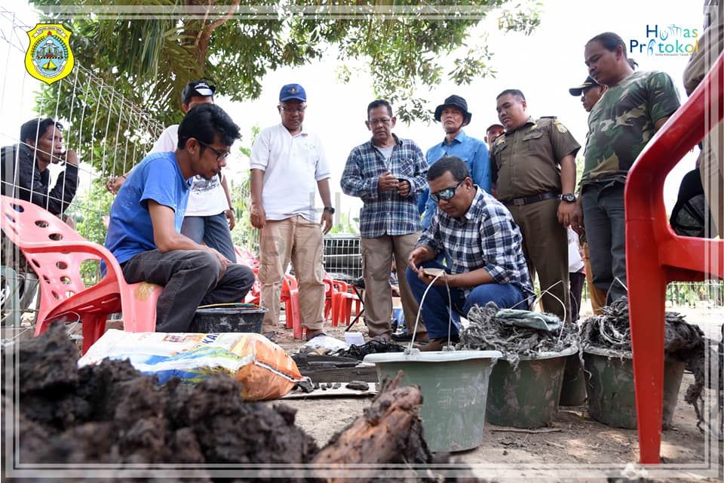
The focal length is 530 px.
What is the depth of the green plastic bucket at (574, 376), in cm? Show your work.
Edges: (578, 352), (571, 406)
Actual size ~ 27.6 cm
Size in pixels = sqrt((578 - 571)**2 + (406 - 352)**2) = 54 px
Depth = focal length * actual size / size in pixels = 530 * 27.6 / 54 = 270.9 cm
